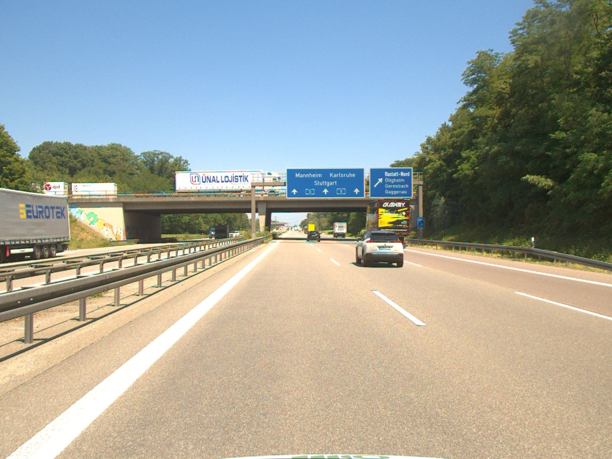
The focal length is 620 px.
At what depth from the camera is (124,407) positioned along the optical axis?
210 inches

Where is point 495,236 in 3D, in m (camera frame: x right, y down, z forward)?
(14.89, 0.56, 48.52)

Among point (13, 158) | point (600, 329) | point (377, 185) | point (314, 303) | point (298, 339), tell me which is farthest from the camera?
point (13, 158)

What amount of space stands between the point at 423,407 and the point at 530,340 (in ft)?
12.9

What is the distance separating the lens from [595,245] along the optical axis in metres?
32.1

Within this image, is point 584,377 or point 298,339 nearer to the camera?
point 584,377

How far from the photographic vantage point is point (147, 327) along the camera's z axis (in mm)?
9643

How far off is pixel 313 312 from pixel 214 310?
1920 mm

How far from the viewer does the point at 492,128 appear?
2367 inches

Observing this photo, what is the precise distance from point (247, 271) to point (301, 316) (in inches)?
480

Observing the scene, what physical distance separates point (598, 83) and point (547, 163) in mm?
9072

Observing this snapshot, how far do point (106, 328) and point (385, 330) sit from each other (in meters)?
4.32

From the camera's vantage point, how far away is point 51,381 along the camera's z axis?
20.3 ft

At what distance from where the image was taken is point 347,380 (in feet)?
20.8

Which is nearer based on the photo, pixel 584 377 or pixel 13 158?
pixel 584 377

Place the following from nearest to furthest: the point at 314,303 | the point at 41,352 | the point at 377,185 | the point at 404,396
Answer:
the point at 404,396 → the point at 41,352 → the point at 314,303 → the point at 377,185

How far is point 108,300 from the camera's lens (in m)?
13.4

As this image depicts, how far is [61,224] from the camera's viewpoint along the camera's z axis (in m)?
43.0

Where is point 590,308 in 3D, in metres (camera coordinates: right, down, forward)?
(5.81, 1.53, 12.62)

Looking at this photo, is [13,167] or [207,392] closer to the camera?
[207,392]

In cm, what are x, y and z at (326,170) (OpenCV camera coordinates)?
(249, -680, 7474)

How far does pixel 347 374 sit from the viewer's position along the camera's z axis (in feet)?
21.5

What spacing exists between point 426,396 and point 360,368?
4.09 feet
